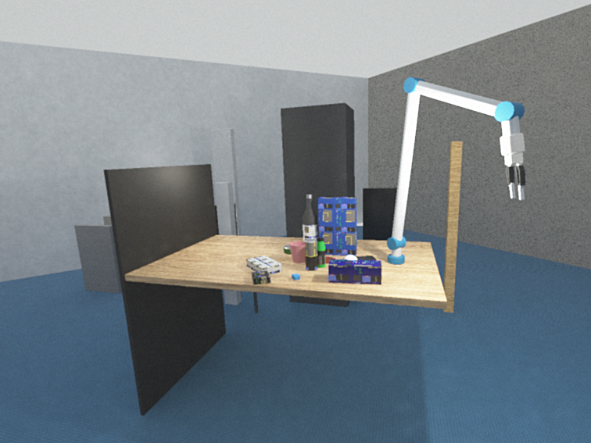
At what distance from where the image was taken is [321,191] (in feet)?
8.591

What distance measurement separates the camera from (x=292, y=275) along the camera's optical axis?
1368 mm

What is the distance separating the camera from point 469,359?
6.479 ft

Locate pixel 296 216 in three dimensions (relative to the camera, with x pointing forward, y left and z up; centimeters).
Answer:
(272.0, -1.0, 4.2)

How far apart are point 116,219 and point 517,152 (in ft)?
5.043

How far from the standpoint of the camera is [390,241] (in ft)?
4.922

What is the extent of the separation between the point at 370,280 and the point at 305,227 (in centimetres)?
52.8

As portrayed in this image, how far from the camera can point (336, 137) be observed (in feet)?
8.224

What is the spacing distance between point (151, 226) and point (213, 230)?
580 millimetres

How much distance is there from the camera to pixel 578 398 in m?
1.633

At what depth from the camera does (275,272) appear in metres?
1.453

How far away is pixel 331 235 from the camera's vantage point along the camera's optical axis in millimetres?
1665

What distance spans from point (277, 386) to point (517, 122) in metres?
1.632

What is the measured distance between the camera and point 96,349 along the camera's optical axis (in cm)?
226.7

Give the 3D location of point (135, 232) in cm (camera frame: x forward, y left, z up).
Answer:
(158.2, 74.9, -5.3)

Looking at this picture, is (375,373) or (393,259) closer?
(393,259)

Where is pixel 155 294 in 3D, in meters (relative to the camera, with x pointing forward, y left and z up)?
(1.711, 0.713, -0.371)

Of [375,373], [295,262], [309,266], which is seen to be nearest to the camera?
[309,266]

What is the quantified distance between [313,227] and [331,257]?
17.9 cm

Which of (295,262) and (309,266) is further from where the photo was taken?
(295,262)

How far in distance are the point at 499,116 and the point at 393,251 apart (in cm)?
68.6

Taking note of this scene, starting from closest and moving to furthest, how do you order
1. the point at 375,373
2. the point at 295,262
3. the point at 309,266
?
1. the point at 309,266
2. the point at 295,262
3. the point at 375,373
